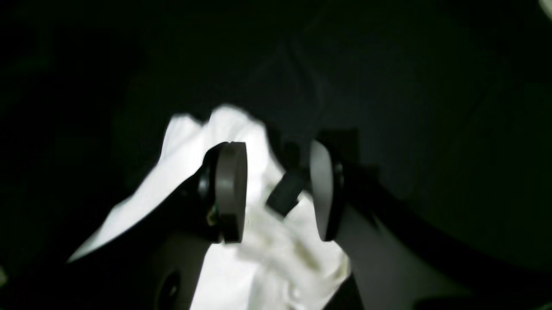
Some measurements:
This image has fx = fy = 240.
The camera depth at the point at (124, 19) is 0.29 m.
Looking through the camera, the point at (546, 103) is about 0.27 m away.
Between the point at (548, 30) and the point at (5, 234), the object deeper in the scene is the point at (548, 30).
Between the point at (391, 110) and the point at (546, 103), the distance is 0.19 m.
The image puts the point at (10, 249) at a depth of 0.24 m.
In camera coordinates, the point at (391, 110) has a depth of 0.27 m.
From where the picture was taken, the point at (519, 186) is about 0.26 m away.
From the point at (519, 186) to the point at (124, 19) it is 0.50 m.
